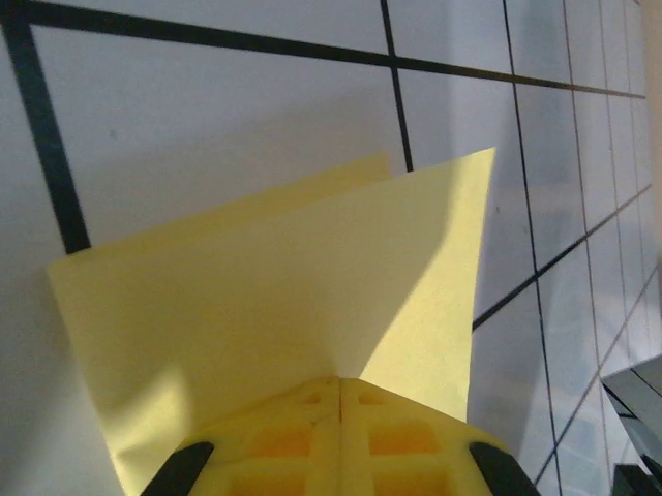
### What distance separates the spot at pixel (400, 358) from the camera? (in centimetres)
It's roughly 12.7 centimetres from the lens.

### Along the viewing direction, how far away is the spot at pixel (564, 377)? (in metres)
I'd estimate 0.240 metres.

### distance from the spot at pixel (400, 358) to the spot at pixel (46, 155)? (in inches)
Somewhere around 4.1 inches.

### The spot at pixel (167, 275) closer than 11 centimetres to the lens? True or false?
True.

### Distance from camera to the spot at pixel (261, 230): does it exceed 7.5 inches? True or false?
False.

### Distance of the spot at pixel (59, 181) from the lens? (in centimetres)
I'd say 6.7 centimetres.

